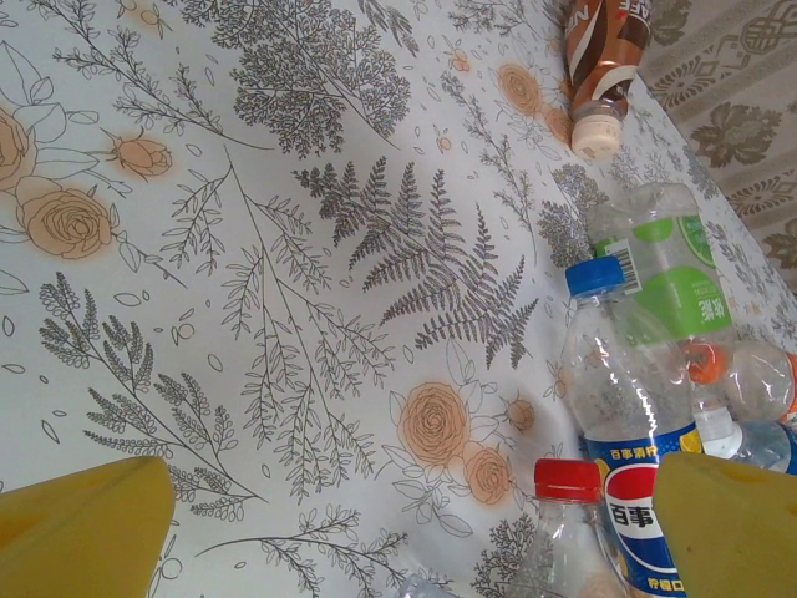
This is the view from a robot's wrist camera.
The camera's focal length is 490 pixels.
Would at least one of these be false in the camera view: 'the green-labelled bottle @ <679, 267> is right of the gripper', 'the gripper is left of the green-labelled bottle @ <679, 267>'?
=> no
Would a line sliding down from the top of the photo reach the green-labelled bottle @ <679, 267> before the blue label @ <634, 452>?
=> yes
